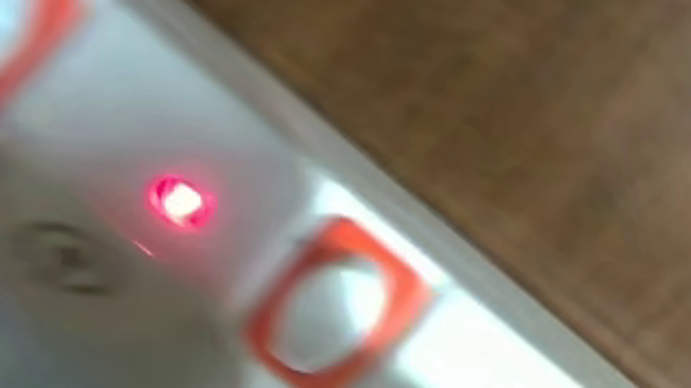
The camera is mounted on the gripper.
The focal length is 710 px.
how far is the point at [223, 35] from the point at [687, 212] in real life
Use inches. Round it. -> About 3 in
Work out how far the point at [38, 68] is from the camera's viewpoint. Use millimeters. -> About 91 mm
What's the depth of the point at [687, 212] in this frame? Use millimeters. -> About 100 mm
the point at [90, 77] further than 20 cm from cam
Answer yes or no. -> No
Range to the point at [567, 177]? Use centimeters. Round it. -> About 10 cm
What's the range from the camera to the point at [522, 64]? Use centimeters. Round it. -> About 10 cm
